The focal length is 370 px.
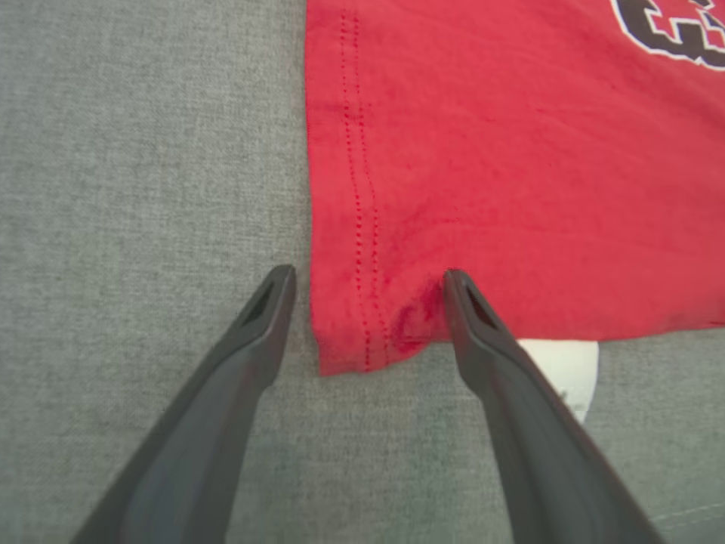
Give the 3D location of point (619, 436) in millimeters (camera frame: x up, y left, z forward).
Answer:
(-50, -78, 112)

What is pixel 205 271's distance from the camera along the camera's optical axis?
9.7cm

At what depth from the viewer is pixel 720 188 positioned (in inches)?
5.39

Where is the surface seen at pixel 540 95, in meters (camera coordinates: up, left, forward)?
(0.065, -0.065, 0.132)

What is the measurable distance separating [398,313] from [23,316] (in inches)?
3.70

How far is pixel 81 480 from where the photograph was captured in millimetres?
83

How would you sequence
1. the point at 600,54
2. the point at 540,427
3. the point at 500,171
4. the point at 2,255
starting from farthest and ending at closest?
the point at 600,54, the point at 500,171, the point at 2,255, the point at 540,427

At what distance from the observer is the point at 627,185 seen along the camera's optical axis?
129 mm

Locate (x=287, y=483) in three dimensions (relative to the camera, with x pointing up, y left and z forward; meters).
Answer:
(-0.052, 0.019, 0.092)

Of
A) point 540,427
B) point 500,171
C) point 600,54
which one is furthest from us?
point 600,54

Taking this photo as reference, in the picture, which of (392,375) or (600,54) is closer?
(392,375)

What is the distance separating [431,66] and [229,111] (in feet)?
0.230

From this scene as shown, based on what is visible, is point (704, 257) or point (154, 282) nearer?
point (154, 282)

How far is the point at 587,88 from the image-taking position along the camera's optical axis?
0.452 ft

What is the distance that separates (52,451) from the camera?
0.083 m

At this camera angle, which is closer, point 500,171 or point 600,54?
point 500,171

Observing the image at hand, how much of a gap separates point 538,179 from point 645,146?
0.052 m

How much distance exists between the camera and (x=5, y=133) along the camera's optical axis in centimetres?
9.5

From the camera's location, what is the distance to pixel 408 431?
99 millimetres

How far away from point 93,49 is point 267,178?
0.068 meters

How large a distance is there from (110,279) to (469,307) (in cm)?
9.0

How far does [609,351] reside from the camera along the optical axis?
11.5cm

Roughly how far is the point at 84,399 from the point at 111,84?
0.089 metres
